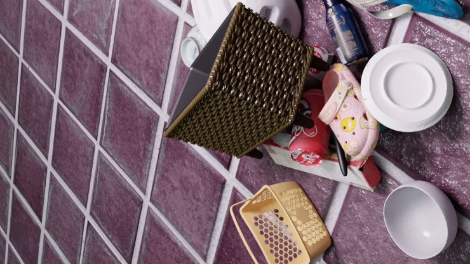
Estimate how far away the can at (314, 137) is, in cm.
114.2
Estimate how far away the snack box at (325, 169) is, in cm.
118.9
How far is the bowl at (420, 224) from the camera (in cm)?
103.4
